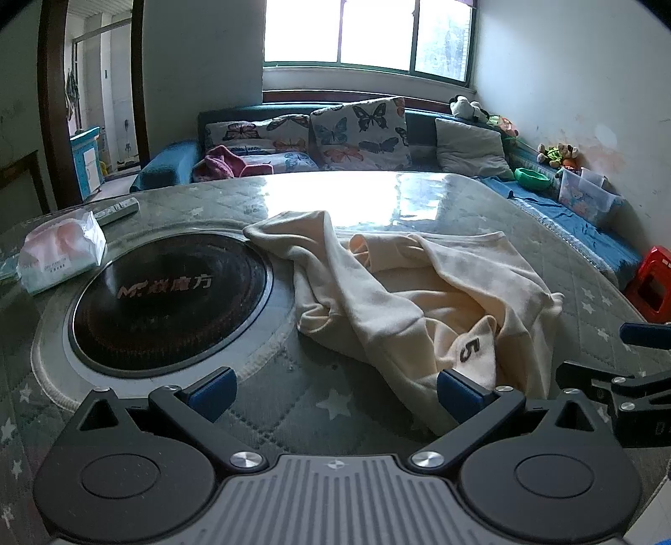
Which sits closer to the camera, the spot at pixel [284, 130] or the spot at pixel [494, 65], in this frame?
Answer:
The spot at pixel [284, 130]
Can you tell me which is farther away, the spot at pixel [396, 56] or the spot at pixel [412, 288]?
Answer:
The spot at pixel [396, 56]
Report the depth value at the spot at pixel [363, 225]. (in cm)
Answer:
40 cm
